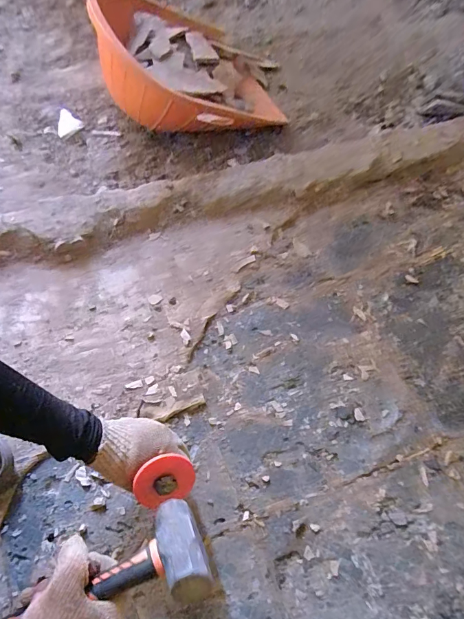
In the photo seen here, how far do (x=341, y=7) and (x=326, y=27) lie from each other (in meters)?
0.113

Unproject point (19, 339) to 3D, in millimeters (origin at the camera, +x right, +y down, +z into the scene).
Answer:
(-353, 53, 599)

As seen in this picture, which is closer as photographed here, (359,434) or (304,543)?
(304,543)

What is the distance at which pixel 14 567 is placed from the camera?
0.417 m

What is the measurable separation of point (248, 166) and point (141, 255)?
289 millimetres

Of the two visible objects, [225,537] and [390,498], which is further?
[390,498]

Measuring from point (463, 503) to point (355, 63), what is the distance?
42.54 inches

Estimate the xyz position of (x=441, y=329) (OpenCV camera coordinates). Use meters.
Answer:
(0.357, 0.052, 0.751)

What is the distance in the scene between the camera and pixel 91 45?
108.5cm

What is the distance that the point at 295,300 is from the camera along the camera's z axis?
742mm

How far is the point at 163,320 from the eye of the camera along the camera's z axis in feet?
2.198

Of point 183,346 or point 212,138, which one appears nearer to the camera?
point 183,346

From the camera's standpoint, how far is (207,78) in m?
0.946

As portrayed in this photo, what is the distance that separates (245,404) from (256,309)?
18.4 centimetres

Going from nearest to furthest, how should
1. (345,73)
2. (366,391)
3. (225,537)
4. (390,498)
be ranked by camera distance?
1. (225,537)
2. (390,498)
3. (366,391)
4. (345,73)

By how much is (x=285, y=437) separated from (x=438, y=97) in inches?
38.28

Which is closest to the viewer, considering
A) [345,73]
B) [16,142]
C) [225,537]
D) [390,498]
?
[225,537]

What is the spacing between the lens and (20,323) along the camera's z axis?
0.617m

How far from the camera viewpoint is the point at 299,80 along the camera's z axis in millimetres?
1134

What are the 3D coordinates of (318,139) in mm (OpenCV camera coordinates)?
(179, -356, 1020)

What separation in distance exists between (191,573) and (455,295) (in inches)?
27.82

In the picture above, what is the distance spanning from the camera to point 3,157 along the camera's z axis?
836 mm

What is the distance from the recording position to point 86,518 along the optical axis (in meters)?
0.471
